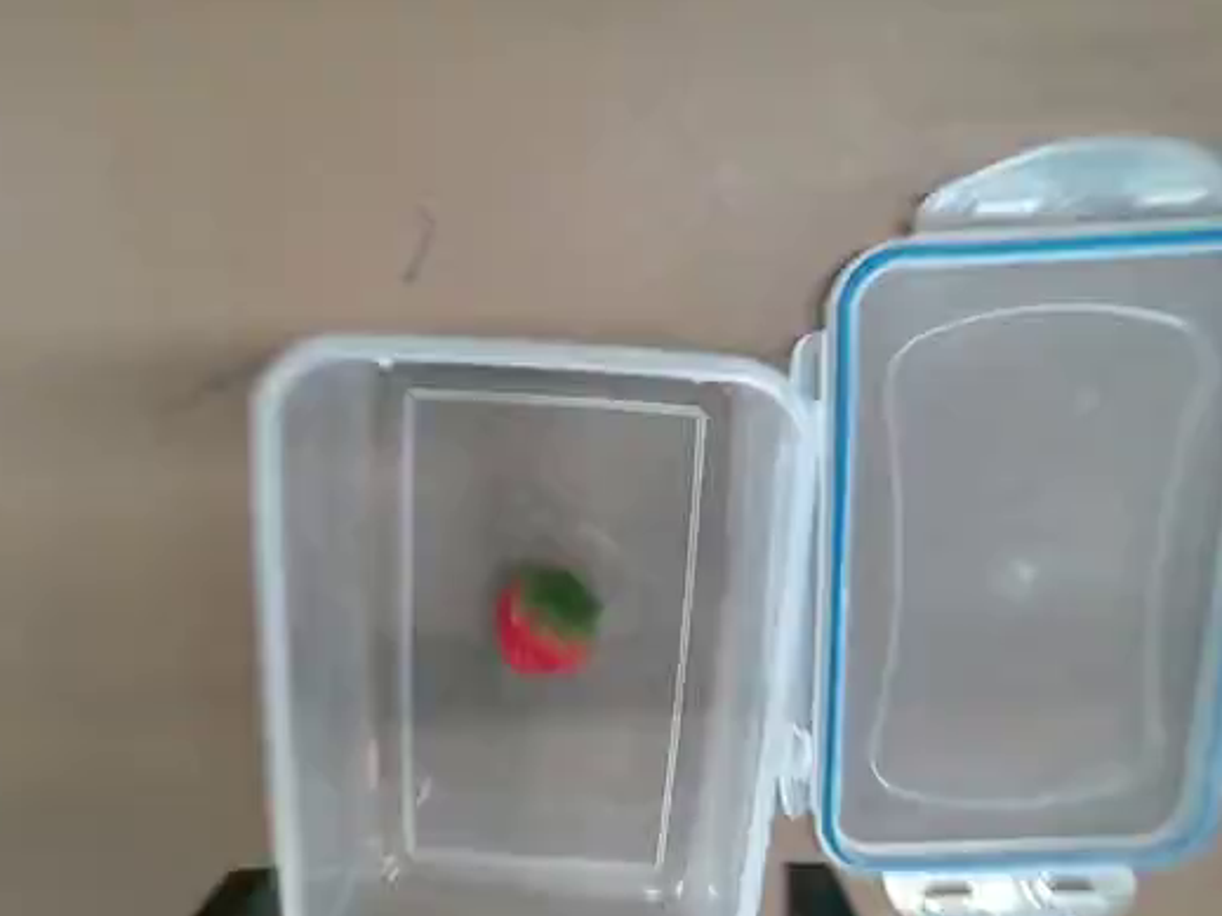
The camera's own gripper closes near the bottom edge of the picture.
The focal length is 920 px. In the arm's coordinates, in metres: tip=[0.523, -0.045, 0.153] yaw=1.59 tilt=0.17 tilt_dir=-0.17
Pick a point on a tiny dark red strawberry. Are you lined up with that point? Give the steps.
Tiny dark red strawberry: pixel (542, 618)
Going straight down, the gripper lands at: (576, 615)
Gap right in the picture ~ -0.010 m
Gap up in the picture ~ 0.000 m
Picture right, in the arm's axes = (cos(yaw), sin(yaw)) = (cos(1.59), sin(1.59)) = (-0.019, 1.000)
Picture up, in the arm's axes = (-sin(yaw), cos(yaw)) = (-1.000, -0.019)
Move = gap right * picture right + gap up * picture up = -0.010 * (-0.019, 1.000) + 0.000 * (-1.000, -0.019) = (0.000, -0.010) m
Target = tip + move = (0.523, -0.045) + (0.000, -0.010) = (0.523, -0.055) m
Distance to move = sqrt(0.000**2 + (-0.010)**2) = 0.010 m
Lined up (within 0.02 m)? 0.010 < 0.02, so yes
